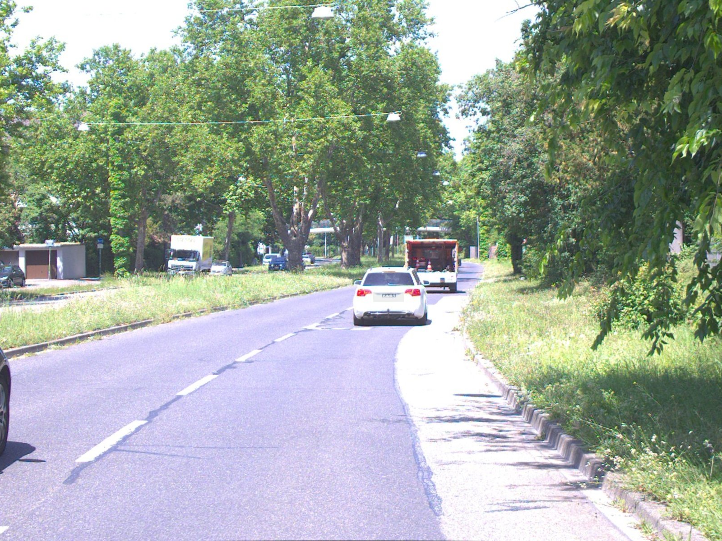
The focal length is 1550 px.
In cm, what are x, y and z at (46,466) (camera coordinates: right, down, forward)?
(-235, 145, 1150)

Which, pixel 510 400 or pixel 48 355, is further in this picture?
pixel 48 355

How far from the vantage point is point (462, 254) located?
228 feet

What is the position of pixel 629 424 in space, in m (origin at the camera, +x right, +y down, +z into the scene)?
(2.16, 1.24, 12.50)

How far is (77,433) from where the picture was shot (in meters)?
13.8

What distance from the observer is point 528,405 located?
51.0ft

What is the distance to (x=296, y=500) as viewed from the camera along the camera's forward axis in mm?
10056

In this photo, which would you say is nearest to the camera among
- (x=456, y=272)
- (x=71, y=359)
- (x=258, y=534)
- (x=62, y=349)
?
(x=258, y=534)

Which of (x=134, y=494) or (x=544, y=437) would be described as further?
(x=544, y=437)

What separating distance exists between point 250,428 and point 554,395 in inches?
120

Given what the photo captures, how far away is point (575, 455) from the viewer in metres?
12.2

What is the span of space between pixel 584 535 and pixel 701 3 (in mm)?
3062

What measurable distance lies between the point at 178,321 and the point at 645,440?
26.1 m

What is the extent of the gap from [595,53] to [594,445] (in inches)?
118

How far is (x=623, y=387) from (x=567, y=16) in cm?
409

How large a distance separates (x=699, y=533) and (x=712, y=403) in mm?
5398

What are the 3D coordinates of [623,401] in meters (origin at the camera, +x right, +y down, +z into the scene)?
(2.34, 1.17, 13.82)

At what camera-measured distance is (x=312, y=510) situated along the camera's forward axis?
957cm

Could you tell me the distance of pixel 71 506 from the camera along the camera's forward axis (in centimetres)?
967

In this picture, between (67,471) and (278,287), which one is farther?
(278,287)

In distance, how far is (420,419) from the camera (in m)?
15.7

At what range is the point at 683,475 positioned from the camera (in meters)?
9.24

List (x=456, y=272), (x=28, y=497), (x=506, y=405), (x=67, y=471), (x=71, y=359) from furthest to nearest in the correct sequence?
(x=456, y=272) > (x=71, y=359) > (x=506, y=405) > (x=67, y=471) > (x=28, y=497)
